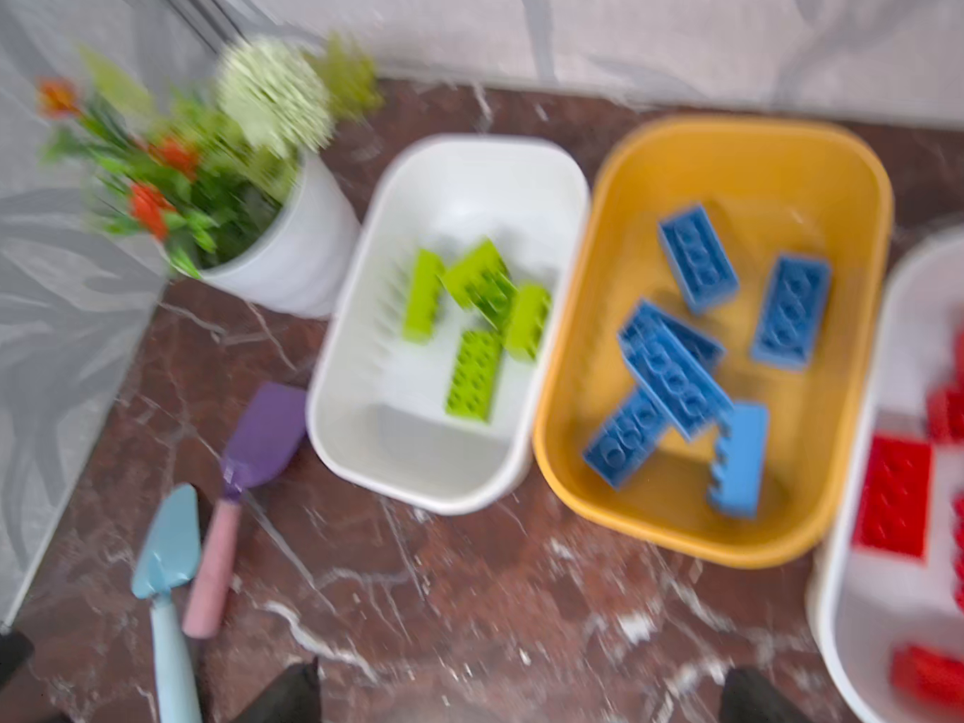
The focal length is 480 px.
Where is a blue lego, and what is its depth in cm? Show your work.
Pixel: (708, 280)
Edge pixels: (677, 215), (717, 303)
Size in pixels = sqrt((717 - 677)^2 + (303 - 215)^2) = 97 px
Actual size: about 6.8 cm
Depth = focal length * actual size / size in pixels = 480 * 6.8 / 97 = 33.6 cm
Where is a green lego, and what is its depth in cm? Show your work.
Pixel: (482, 354)
Edge pixels: (466, 417), (484, 331)
Size in pixels = sqrt((484 - 466)^2 + (417 - 331)^2) = 88 px
Actual size: about 6.2 cm
Depth = focal length * actual size / size in pixels = 480 * 6.2 / 88 = 33.8 cm
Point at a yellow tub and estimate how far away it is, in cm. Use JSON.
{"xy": [787, 183], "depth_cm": 31.2}
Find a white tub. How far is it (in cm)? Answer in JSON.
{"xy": [463, 189], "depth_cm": 39.0}
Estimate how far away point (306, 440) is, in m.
0.41
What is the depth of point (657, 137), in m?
0.31
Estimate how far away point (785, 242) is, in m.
0.33
